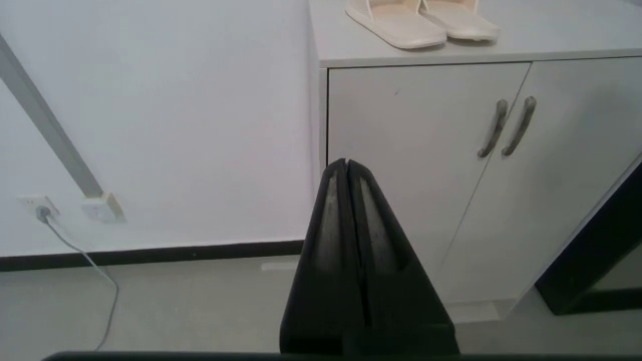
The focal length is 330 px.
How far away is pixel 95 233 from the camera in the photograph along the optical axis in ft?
2.774

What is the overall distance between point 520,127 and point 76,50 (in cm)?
69.6

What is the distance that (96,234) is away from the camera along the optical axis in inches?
33.42

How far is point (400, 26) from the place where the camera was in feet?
1.208

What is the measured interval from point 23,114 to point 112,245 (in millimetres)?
397

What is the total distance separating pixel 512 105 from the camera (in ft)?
1.293

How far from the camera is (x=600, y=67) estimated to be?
0.373 m

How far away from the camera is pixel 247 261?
3.095 ft

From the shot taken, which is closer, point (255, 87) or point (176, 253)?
point (255, 87)

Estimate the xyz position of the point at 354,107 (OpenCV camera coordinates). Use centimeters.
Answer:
(4.1, -8.8, 37.1)

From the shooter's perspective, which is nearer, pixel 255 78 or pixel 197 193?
pixel 255 78

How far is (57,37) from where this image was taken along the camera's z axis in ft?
1.762

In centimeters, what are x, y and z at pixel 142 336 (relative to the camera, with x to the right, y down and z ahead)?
(-42.9, 36.9, 80.0)

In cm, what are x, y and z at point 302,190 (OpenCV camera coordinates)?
(-3.9, 1.0, 80.2)

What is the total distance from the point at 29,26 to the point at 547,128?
0.789 meters

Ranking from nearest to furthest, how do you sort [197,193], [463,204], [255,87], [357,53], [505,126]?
[357,53], [505,126], [463,204], [255,87], [197,193]

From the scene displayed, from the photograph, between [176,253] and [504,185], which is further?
[176,253]

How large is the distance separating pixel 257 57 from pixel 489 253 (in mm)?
558

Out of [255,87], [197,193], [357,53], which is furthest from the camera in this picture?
[197,193]

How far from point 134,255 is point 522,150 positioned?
94.1 cm

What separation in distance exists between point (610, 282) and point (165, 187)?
103.0cm

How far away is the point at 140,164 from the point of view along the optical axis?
71.5cm

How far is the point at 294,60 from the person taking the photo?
591mm
